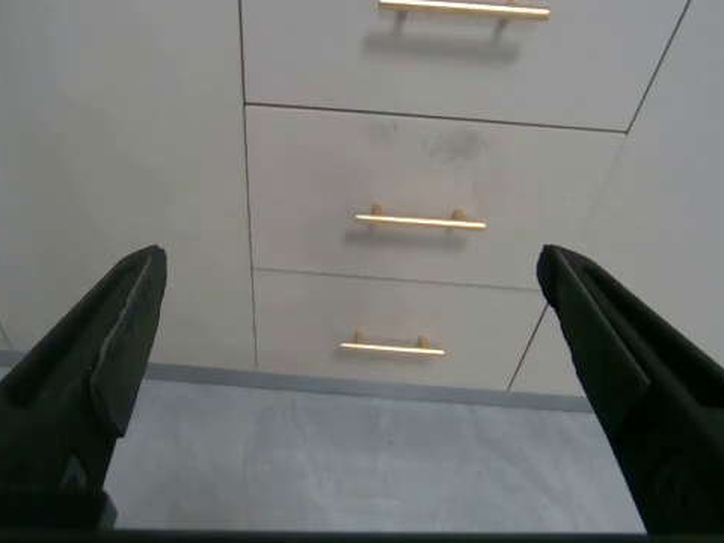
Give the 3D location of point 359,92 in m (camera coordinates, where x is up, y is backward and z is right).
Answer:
(0.183, -0.505, -0.003)

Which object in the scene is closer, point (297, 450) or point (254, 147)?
point (254, 147)

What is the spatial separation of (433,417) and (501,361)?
0.470 feet

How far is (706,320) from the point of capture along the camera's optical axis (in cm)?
74.7

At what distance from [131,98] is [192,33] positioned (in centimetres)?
10.1

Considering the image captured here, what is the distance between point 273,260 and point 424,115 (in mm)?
267

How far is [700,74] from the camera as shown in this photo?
20.16 inches

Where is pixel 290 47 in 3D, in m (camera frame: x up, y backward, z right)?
(0.217, -0.473, -0.070)

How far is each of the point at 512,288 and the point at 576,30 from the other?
0.324 meters

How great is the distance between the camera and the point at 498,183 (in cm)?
57.9

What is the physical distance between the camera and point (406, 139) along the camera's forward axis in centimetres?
54.0

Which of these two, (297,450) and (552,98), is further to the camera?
(297,450)

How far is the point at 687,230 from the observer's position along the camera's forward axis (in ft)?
2.085

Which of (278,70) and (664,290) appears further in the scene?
(664,290)

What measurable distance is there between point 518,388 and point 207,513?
53.0 cm

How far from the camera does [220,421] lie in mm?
776

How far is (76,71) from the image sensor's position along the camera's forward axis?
1.578ft

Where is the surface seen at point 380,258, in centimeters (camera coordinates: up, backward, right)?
(1.6, -64.8, 2.3)

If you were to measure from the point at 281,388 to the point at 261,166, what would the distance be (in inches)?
16.51

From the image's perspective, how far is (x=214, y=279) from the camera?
2.204 feet

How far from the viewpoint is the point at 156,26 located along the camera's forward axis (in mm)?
455
